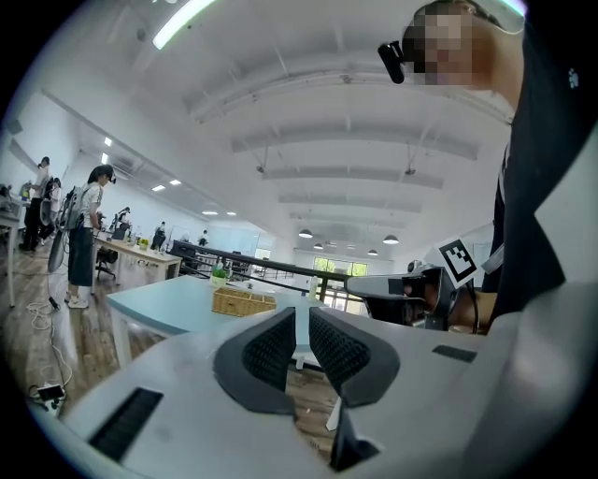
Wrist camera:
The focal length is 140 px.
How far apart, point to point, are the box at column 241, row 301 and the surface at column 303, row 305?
Looks like 51.8 cm.
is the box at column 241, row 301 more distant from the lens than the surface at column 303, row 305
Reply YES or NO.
NO
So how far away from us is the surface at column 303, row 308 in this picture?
Depth: 88.8 cm.
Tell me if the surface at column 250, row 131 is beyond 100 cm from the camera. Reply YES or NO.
YES
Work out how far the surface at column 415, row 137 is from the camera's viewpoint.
That's 186.2 cm.
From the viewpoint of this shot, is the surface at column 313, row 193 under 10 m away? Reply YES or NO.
YES
